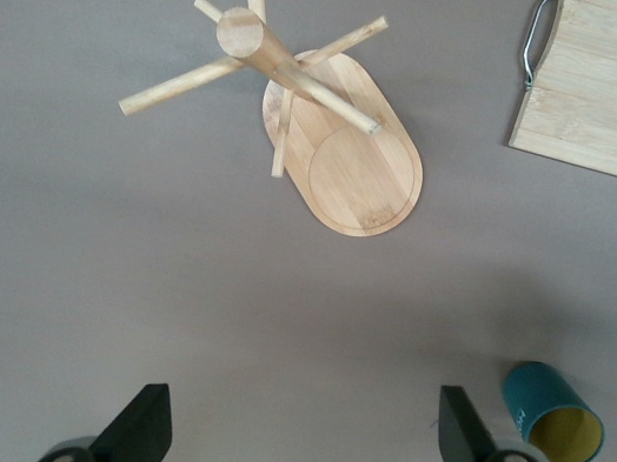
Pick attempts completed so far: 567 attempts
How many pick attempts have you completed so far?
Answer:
I have completed 567 pick attempts so far.
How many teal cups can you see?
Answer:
There is one teal cup.
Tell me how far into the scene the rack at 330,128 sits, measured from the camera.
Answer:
51.0 cm, roughly.
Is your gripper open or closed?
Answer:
It is open.
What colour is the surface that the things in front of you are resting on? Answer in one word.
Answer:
Grey
